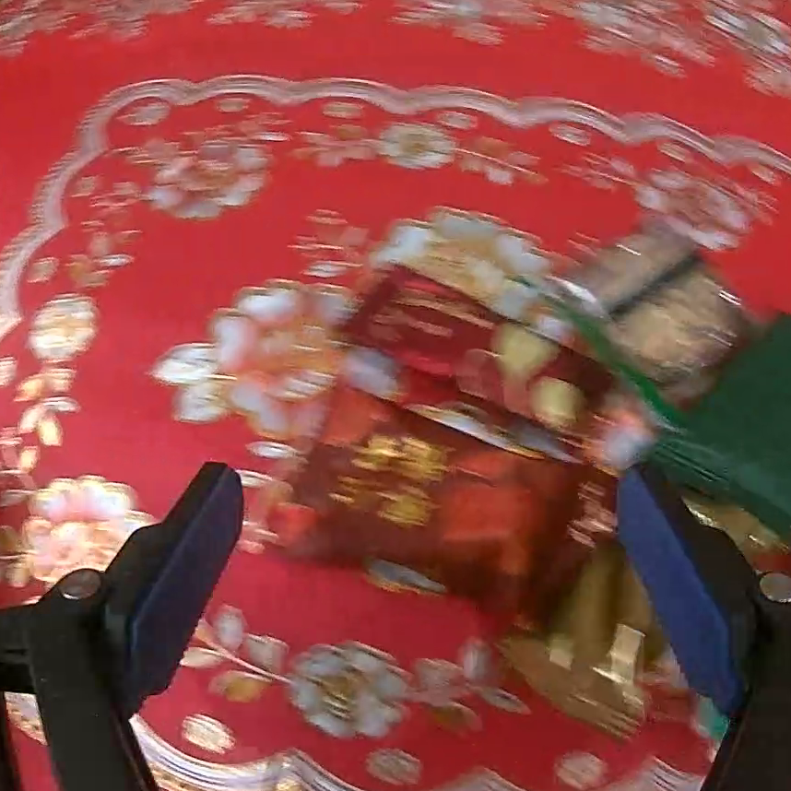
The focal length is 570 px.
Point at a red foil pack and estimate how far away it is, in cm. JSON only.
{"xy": [421, 324], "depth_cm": 17.4}
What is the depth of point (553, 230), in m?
0.204
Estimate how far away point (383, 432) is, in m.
0.149
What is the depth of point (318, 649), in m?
0.132
